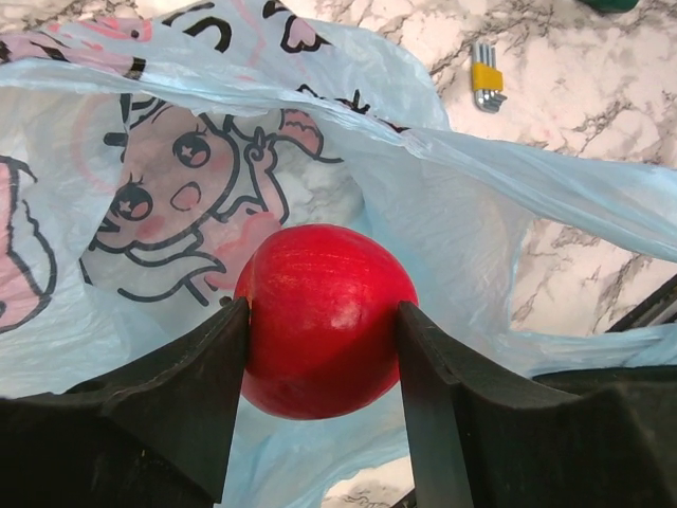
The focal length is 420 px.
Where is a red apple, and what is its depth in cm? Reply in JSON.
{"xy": [323, 288], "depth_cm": 13.3}
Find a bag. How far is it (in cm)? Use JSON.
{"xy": [172, 138], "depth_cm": 26.9}
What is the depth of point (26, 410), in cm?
4.3
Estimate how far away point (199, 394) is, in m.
0.09
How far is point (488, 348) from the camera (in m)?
0.20
